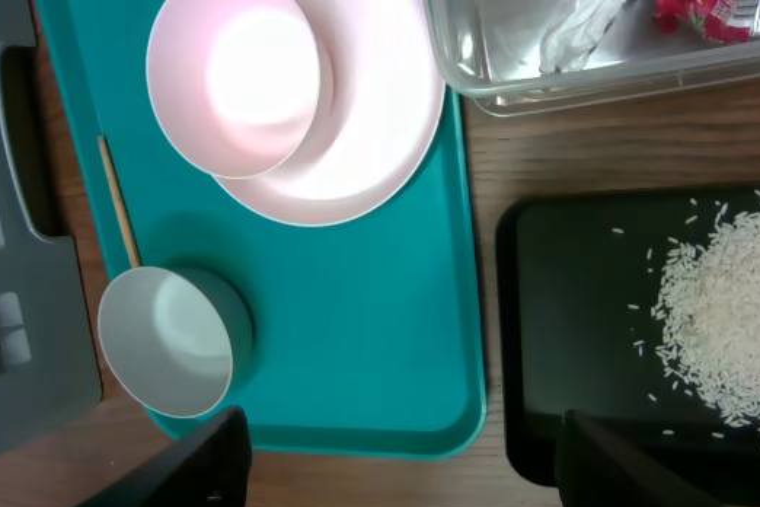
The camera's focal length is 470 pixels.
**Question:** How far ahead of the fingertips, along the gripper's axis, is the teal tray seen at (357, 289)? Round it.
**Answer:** Roughly 24cm.

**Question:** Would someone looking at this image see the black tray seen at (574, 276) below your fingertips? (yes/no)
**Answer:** No.

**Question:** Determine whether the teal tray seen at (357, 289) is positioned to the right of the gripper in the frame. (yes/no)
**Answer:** No.

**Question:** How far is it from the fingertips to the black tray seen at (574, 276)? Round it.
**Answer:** Roughly 24cm.

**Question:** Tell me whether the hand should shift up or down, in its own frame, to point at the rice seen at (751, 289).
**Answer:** Down.

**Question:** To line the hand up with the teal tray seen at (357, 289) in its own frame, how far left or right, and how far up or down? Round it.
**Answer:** 3cm to the left, 9cm down.

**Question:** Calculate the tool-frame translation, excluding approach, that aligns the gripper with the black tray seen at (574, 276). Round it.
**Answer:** 11cm to the right, 6cm down.

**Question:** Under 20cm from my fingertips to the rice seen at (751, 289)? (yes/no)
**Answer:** No.

